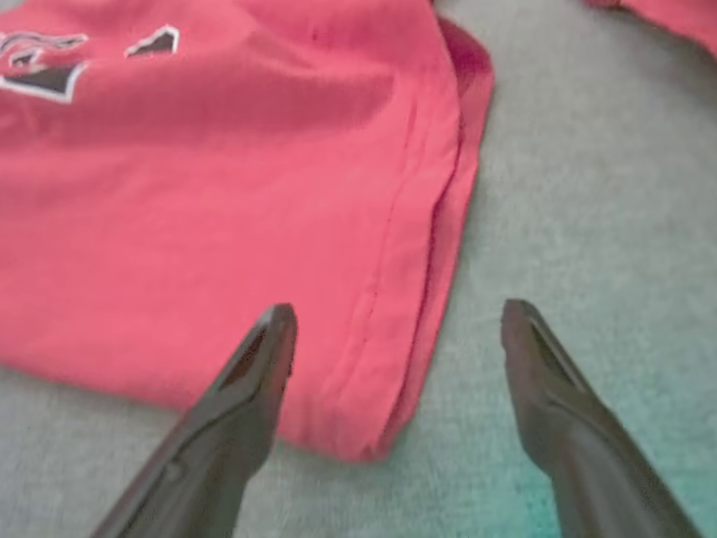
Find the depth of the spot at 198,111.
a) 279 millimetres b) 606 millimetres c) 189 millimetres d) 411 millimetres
c
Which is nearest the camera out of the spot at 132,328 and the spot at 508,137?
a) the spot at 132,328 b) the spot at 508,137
a
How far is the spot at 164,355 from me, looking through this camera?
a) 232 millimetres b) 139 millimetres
b
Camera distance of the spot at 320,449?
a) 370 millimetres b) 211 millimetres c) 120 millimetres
c
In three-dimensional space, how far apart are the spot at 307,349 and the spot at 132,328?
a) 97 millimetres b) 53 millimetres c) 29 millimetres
b
